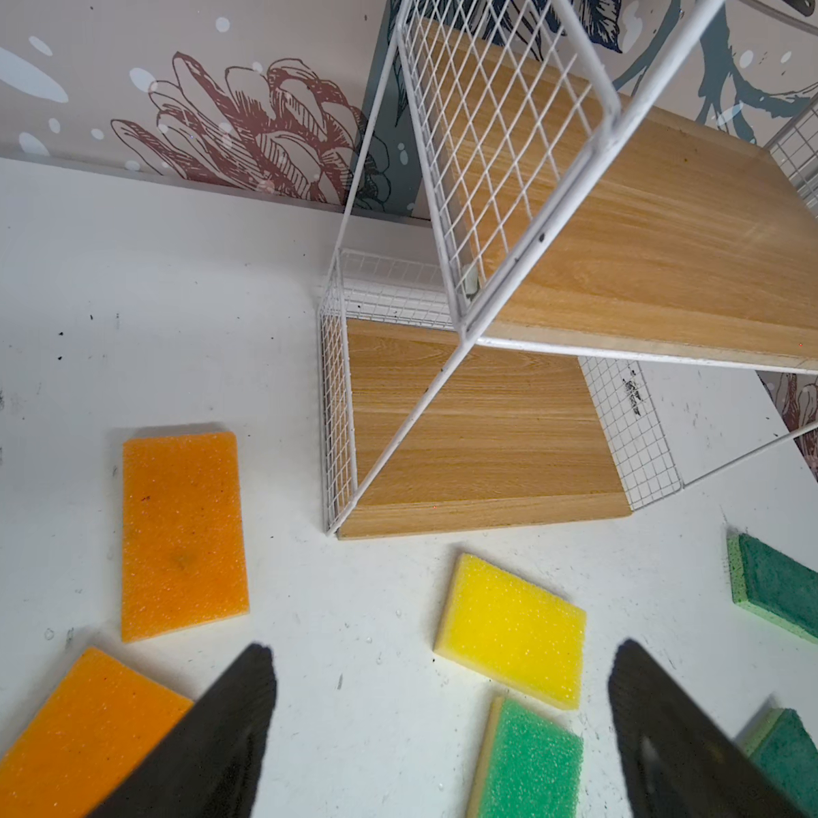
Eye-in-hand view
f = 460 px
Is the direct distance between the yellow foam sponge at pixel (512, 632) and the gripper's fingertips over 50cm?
nope
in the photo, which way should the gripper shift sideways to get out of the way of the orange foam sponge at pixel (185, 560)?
right
